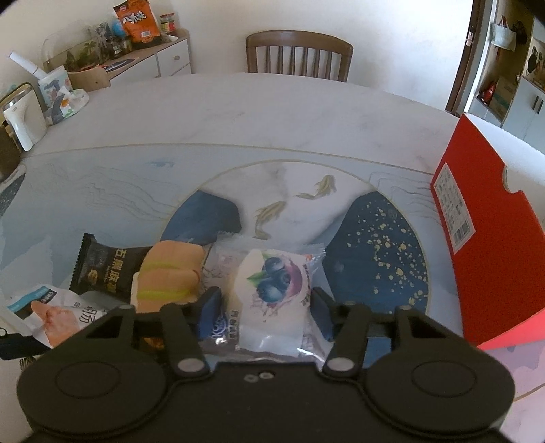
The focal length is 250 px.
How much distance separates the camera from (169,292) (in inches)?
5.55

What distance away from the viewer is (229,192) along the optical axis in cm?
25.5

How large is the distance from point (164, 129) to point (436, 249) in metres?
0.390

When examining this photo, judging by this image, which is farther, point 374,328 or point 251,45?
point 251,45

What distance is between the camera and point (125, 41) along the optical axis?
2.350 ft

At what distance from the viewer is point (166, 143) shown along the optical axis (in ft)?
1.037

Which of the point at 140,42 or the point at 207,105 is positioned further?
the point at 140,42

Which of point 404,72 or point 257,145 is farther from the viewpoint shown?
point 404,72

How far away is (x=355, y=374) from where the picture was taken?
0.052m

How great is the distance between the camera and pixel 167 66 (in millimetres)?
810

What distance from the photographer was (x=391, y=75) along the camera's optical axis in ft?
2.982

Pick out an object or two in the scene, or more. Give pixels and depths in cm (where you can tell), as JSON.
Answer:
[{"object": "round table", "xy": [272, 112], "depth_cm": 36.2}, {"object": "wooden chair", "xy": [299, 39], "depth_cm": 83.3}, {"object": "tissue pack", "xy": [64, 95]}, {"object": "white cabinet", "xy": [163, 61], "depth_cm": 77.1}, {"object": "orange snack bag", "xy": [137, 20]}]

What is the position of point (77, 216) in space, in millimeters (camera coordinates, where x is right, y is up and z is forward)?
(-224, 19, 237)

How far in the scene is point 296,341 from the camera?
12.1 centimetres

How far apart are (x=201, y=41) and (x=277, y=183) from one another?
1106mm

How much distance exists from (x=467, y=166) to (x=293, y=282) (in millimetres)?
209

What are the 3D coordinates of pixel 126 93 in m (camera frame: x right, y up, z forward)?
(-0.335, 0.331, 0.466)

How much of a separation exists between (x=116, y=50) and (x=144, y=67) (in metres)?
0.269
